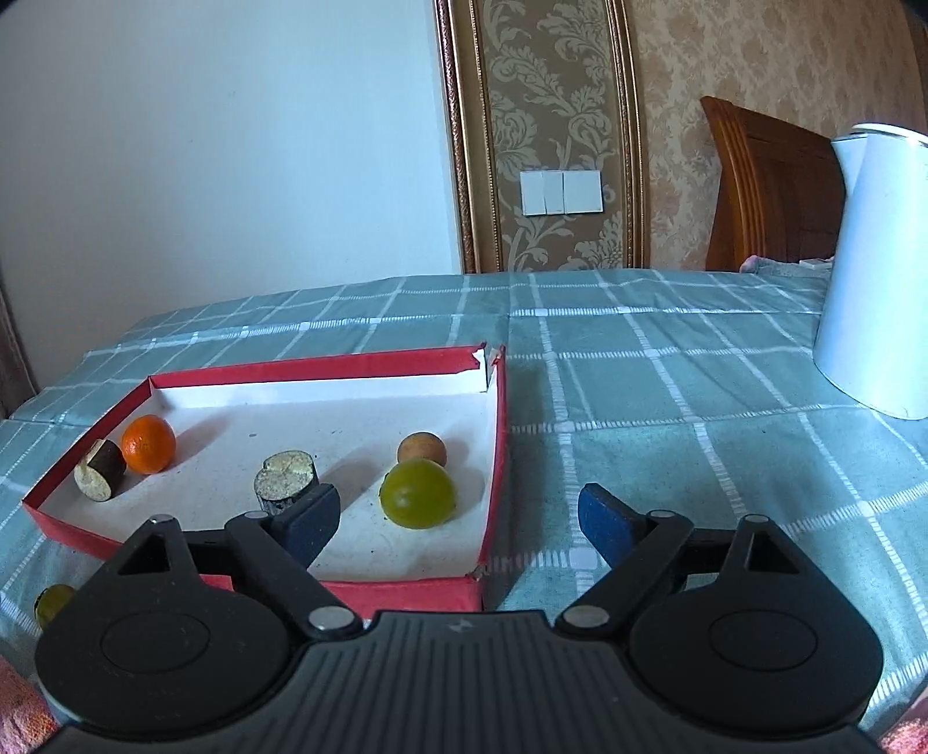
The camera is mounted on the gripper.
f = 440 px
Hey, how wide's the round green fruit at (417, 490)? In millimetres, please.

Approx. 35 millimetres

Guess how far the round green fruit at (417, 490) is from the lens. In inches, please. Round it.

Approx. 7 inches

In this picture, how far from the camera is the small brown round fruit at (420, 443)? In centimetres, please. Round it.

Approx. 23 centimetres

